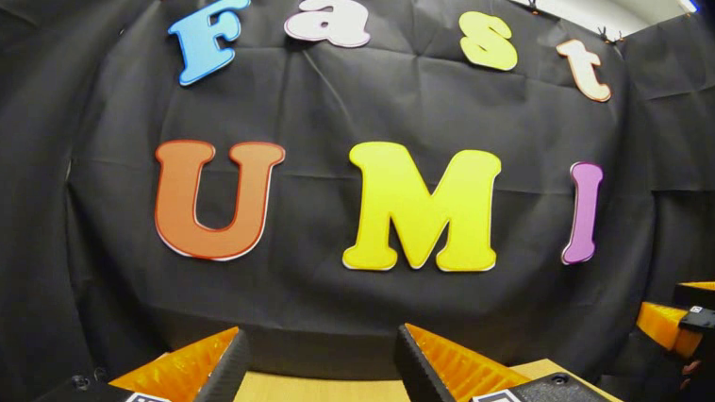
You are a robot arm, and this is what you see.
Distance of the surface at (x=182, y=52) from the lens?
It's 0.609 metres away.

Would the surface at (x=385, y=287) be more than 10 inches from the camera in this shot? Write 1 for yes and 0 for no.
1

